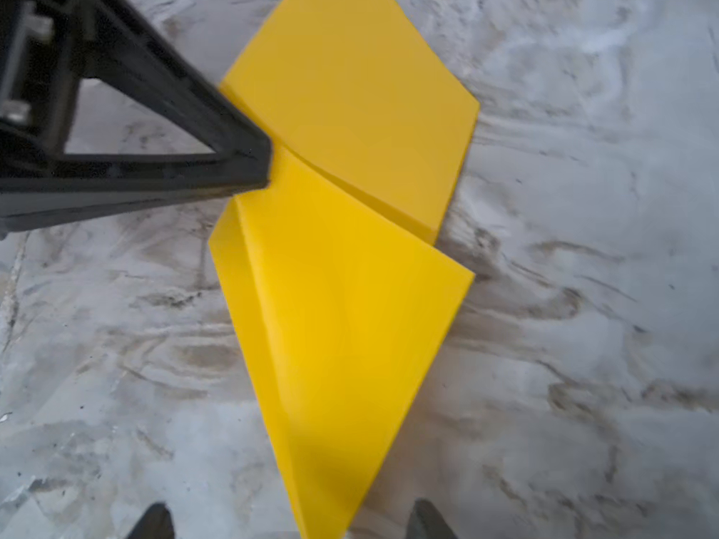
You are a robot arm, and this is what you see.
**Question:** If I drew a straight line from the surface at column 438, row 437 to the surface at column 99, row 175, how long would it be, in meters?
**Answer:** 0.132 m

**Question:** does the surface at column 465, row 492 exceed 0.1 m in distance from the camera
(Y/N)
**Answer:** Y

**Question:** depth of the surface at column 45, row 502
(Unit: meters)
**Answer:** 0.166 m

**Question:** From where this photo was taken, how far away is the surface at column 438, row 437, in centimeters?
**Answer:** 17.0 cm

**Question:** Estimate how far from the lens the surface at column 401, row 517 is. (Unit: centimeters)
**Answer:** 16.0 cm

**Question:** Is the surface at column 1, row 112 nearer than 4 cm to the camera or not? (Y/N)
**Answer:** N

